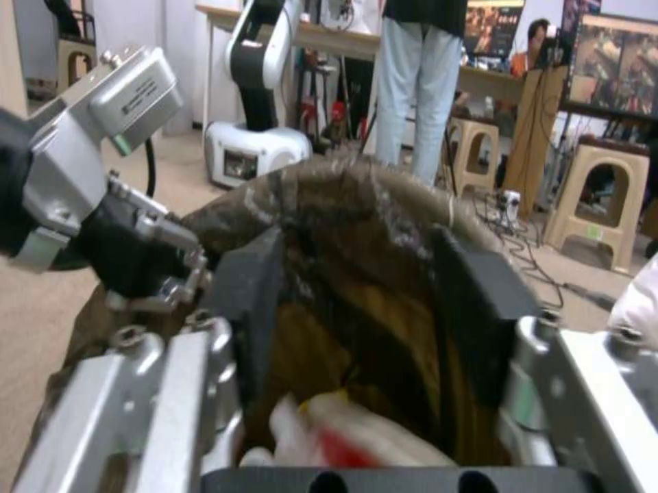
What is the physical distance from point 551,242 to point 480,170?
0.51 m

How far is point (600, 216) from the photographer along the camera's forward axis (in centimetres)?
134.1

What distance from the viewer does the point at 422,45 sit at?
127.8cm

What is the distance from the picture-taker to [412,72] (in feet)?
4.24

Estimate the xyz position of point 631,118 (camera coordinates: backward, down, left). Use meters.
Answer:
(-1.266, -0.363, -1.139)

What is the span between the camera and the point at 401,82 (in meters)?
1.29

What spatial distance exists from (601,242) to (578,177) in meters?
0.23

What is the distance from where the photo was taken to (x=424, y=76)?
1301mm

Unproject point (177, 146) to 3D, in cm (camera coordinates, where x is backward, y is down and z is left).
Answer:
(-208.2, -46.2, 95.0)

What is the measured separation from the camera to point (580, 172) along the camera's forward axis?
130.5cm

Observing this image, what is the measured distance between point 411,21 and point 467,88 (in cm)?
90.8

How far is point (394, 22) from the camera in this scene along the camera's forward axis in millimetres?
1243

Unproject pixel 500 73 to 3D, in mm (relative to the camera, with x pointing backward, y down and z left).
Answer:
(-1853, -717, -938)

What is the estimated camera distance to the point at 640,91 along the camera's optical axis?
1241mm

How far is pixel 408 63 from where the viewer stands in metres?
1.27
